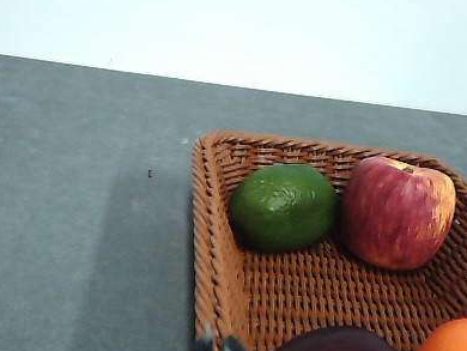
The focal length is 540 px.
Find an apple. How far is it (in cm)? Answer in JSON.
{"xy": [399, 205], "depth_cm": 33.6}
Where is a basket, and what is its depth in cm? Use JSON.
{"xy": [262, 298], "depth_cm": 32.7}
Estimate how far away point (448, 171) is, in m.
0.402
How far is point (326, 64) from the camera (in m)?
0.713
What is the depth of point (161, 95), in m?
0.658
